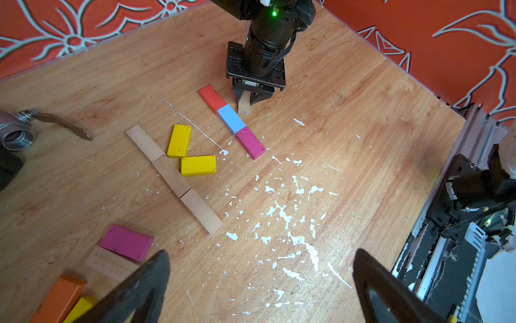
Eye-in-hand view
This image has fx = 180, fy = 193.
Operator: Give the along-axis distance from the fingertip plane to the orange block at pixel x=60, y=297.
A. 6.6 cm B. 10.8 cm
Robot: A
Operator: how far left right up down to get on the engraved pale block at pixel x=108, y=264
A. 20.9 cm to the left, 14.8 cm down B. 20.9 cm to the right, 14.8 cm down C. 20.9 cm to the left, 14.8 cm up D. 20.9 cm to the right, 14.8 cm up
Robot: A
Operator: How far should the hand move laterally to line up with the loose magenta block at pixel x=126, y=242?
A. 19.3 cm to the left B. 19.3 cm to the right
Robot: A
Operator: If you want to line up with the orange block at pixel x=60, y=297, is it a left or a right move?
A. right B. left
Robot: B
Operator: How far ahead of your fingertips is the loose magenta block at pixel x=126, y=242, counting only the way the gripper faces?
A. 11.7 cm B. 6.6 cm
Robot: A
